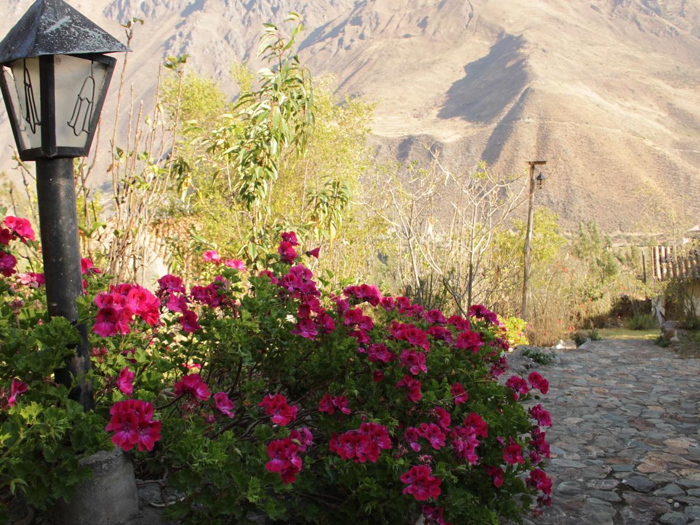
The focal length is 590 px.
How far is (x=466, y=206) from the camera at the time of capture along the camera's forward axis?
26.9 feet

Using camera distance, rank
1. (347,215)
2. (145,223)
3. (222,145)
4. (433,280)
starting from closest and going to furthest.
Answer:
(145,223), (222,145), (347,215), (433,280)

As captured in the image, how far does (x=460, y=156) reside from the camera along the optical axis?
150 ft

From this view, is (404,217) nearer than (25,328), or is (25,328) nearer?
(25,328)

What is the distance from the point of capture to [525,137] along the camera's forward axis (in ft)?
140

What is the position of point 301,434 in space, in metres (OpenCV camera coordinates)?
(-0.15, 0.53, 1.79)

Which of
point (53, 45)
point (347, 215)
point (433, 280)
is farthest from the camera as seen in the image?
point (433, 280)

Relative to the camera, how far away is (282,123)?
430 cm

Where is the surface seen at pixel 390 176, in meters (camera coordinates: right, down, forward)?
(0.61, -1.30, 8.83)

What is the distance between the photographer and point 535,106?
4665 cm

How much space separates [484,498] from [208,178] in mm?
9073

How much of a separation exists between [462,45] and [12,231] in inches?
3314

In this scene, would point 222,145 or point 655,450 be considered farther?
point 222,145

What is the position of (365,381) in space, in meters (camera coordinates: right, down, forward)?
(0.06, 0.44, 2.16)

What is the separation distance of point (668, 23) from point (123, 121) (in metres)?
69.1

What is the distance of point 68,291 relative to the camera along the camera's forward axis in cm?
174

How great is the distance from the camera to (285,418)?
173 cm

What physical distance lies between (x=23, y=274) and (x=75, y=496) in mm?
1142

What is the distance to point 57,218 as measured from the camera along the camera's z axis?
1733 mm

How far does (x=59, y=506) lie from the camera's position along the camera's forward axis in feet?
5.55

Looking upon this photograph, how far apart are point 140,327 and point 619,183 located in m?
40.6

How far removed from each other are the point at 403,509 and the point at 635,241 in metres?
33.0

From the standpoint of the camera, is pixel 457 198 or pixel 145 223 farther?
pixel 457 198
